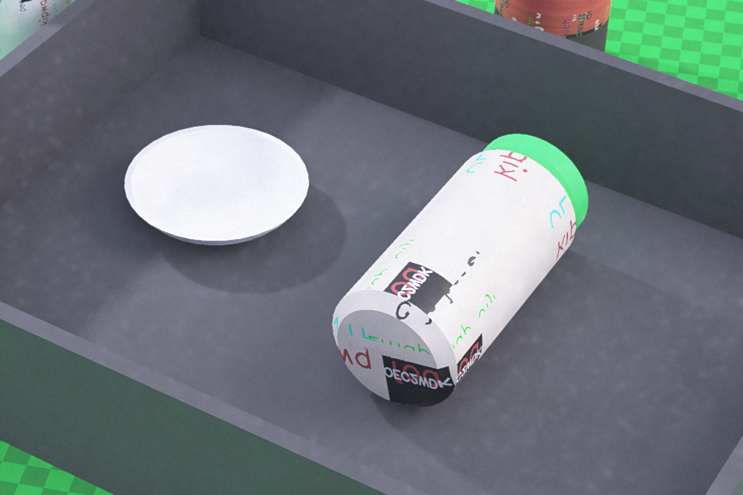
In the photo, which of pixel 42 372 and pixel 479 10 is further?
pixel 479 10

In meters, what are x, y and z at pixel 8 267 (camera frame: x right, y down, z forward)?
(-0.169, 0.010, 0.973)

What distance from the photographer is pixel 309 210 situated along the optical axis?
101.0 cm

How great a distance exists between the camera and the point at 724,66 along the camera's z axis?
1.116 m

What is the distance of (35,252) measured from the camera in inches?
38.65

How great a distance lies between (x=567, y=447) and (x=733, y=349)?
102 millimetres

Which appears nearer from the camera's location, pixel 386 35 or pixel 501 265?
pixel 501 265

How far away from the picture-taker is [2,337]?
33.39 inches

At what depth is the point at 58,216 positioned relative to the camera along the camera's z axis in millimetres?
1002

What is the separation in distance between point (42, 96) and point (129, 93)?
0.080 metres

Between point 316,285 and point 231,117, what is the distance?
13.6 cm

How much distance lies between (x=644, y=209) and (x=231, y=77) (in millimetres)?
230

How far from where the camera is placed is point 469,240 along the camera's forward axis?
2.965 feet

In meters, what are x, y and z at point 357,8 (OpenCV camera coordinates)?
(-0.007, -0.120, 1.049)

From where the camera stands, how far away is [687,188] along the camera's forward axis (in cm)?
100.4

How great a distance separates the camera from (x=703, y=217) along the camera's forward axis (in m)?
1.009

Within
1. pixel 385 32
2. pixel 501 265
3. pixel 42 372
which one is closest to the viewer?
pixel 42 372

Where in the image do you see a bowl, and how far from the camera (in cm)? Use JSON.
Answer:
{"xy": [216, 184], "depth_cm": 101.7}
